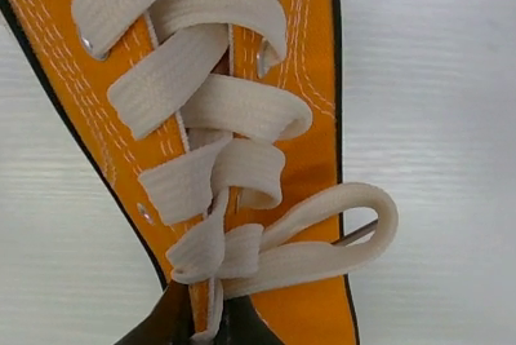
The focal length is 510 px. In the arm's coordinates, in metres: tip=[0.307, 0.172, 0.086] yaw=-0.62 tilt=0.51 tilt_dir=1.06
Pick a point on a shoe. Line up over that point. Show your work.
Shoe: pixel (187, 65)
Where the gripper would land: (224, 210)
Gap right in the picture ≈ -0.001 m
Gap up in the picture ≈ 0.063 m
Picture right, in the arm's axes = (cos(yaw), sin(yaw)) = (cos(-0.62), sin(-0.62)) = (0.814, -0.581)
Picture up, in the arm's axes = (-sin(yaw), cos(yaw)) = (0.581, 0.814)
Move = gap right × picture right + gap up × picture up = -0.001 × (0.814, -0.581) + 0.063 × (0.581, 0.814) = (0.036, 0.052) m
New position = tip + move = (0.307, 0.172) + (0.036, 0.052) = (0.343, 0.224) m
Distance to move = √(0.036² + 0.052²) = 0.063 m
Lined up before moving (within 0.02 m)? 0.063 ≥ 0.02, so no
